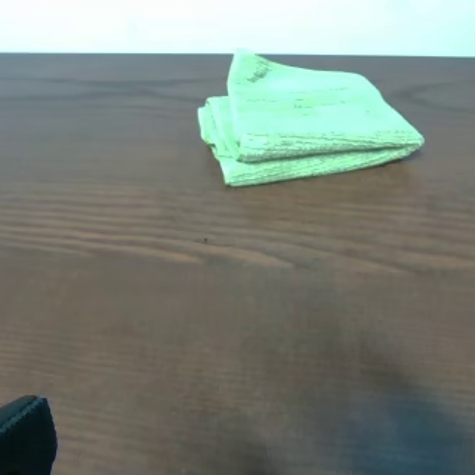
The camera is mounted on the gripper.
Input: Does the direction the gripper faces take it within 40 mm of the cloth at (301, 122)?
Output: Yes
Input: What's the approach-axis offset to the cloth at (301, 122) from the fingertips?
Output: 314 mm.
